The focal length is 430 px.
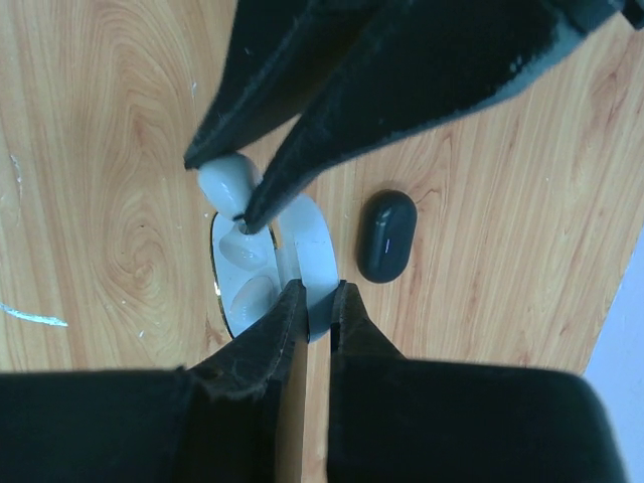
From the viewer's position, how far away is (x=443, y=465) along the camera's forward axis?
0.03 m

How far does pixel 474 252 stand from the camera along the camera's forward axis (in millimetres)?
370

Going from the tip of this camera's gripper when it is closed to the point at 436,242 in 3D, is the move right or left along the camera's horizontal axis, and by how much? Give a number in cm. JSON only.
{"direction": "right", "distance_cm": 9.3}

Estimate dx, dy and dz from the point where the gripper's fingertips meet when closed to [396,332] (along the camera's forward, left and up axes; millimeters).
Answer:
(217, -66, -60)

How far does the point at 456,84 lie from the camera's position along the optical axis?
0.207ft

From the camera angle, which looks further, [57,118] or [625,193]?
[625,193]

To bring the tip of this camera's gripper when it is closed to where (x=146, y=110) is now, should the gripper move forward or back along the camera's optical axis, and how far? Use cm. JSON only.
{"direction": "forward", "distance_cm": 6.1}

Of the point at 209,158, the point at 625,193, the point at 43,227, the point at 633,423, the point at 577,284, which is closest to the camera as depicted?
the point at 209,158

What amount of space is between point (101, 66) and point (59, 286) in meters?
0.11

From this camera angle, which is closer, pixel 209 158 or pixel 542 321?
pixel 209 158

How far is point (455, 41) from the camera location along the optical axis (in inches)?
2.37

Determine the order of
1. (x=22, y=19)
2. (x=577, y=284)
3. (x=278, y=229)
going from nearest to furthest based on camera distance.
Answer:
1. (x=278, y=229)
2. (x=22, y=19)
3. (x=577, y=284)

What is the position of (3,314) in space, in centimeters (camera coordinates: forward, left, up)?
(21.9, 16.0, -3.7)

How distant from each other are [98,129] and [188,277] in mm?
95

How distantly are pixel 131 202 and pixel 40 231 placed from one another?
0.142ft

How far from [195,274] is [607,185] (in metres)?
0.41

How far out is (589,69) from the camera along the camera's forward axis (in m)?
0.34

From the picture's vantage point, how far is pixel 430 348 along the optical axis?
397 millimetres

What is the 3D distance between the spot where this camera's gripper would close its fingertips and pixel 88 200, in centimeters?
13.7

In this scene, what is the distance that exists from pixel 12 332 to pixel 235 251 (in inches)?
6.20

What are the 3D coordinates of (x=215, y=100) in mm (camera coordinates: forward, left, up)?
(94, 23, 31)

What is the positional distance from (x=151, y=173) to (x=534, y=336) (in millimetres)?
440

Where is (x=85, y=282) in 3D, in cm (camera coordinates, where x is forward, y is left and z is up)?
(23.1, 12.6, -2.2)

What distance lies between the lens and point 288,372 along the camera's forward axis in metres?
0.07

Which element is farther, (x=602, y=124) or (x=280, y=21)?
(x=602, y=124)

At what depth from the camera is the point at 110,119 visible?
0.20m

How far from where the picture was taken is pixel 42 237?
21.3 cm
